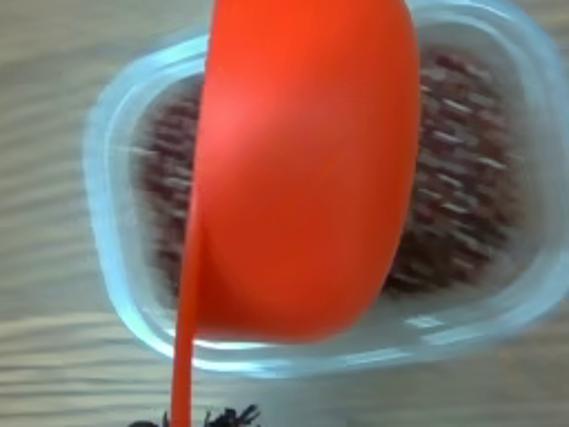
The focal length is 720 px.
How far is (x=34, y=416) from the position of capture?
1.064ft

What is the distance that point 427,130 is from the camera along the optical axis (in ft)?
0.91

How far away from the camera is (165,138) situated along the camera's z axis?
0.866 ft

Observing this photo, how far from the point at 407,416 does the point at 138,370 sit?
11.8 cm

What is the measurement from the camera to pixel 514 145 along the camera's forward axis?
271 millimetres

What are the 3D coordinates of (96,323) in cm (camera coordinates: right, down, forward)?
(-8.5, 5.0, 32.0)

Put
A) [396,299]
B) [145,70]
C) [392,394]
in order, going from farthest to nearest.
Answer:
1. [392,394]
2. [396,299]
3. [145,70]

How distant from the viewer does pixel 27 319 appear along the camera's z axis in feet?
1.06

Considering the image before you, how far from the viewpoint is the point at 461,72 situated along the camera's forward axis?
0.27 m

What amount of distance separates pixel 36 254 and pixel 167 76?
0.412ft

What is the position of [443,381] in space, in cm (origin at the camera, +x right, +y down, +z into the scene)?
(6.5, 7.0, 31.3)

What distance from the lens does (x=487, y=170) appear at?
27.5cm

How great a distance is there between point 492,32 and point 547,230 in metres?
0.07

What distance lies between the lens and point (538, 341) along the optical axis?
1.018 ft

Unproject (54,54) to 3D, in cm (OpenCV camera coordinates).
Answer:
(-10.4, -7.2, 31.5)

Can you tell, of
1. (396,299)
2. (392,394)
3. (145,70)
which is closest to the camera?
(145,70)

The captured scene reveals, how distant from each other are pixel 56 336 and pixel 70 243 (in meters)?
0.04

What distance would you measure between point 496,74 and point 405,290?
3.29 inches

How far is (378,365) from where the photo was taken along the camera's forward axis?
0.31 m

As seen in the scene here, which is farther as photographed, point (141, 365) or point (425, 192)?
point (141, 365)

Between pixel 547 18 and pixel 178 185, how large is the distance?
16.4cm

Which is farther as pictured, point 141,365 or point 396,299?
point 141,365

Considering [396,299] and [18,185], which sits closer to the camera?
[396,299]
